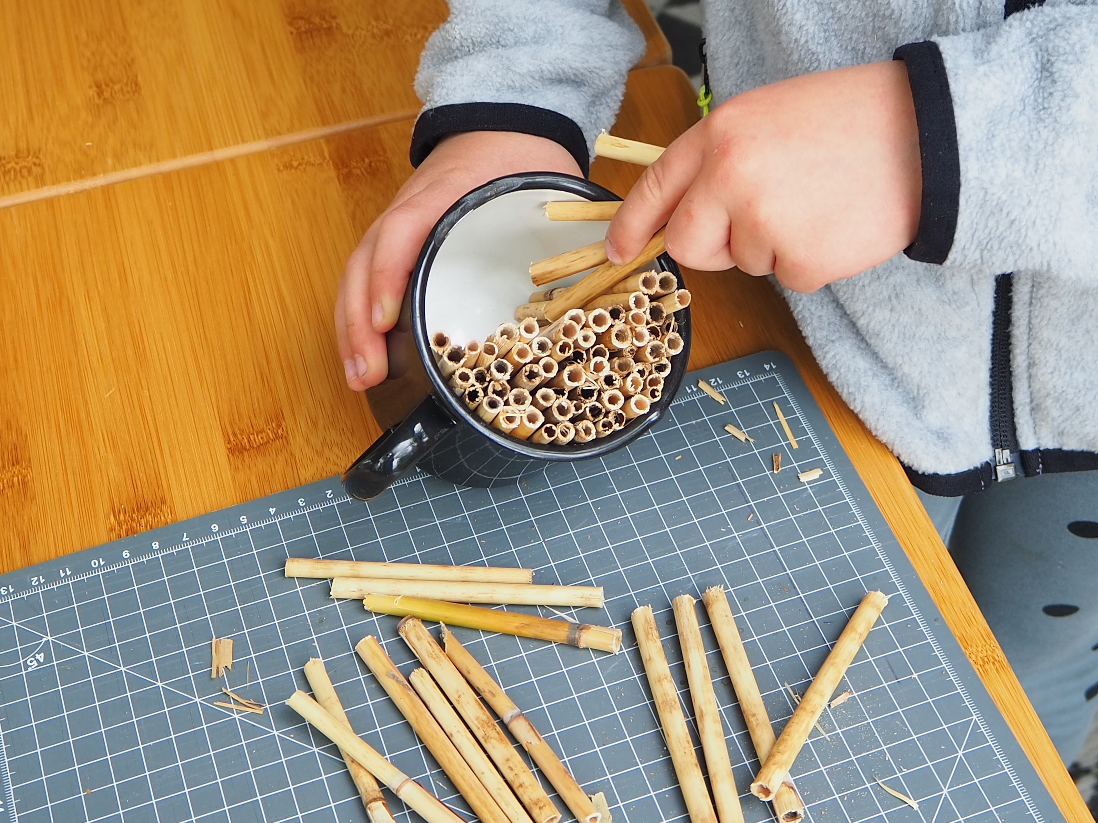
### Quick question, how long is the black fleece cuff at (934, 150) (centimetres)?
6.2 centimetres

### In this image, is the black enamel mug narrower than 10 centimetres?
yep

### From this photo, how wide is the mug rim (centimetres)?
8.8 centimetres

### Give me the range from the camera to the black fleece cuff at (934, 150). Answer in centimetres.
39.3 centimetres

### how far the black enamel mug at (474, 307) from the black fleece cuff at (934, 150)
Answer in centimetres.
14.8 centimetres

